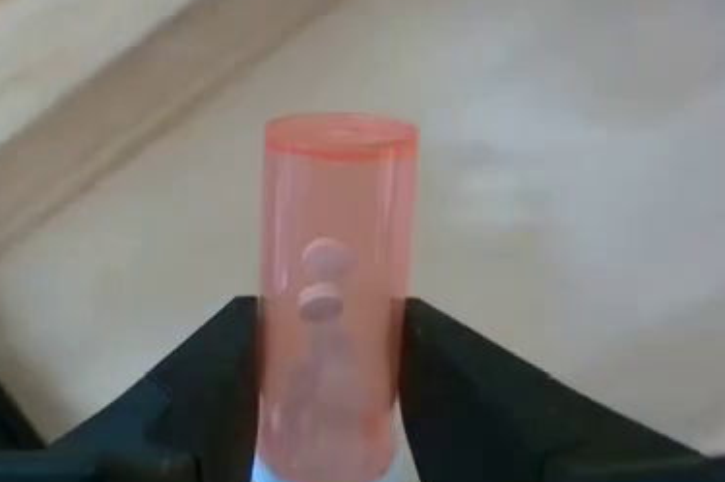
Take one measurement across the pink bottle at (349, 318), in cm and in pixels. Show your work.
Real size ≈ 2.2 cm
Edge pixels: (261, 314), (401, 321)
Size in pixels = √((401 - 261)² + (321 - 314)²) = 140 px
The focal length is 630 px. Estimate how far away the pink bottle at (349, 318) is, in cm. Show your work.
Distance = focal length · real size / size in pixels = 630 · 2.2 / 140 = 9.9 cm
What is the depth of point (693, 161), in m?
0.15
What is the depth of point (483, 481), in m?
0.07
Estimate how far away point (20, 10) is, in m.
0.16
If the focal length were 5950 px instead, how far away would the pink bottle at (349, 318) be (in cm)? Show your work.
Distance = focal length · real size / size in pixels = 5950 · 2.2 / 140 = 93.5 cm
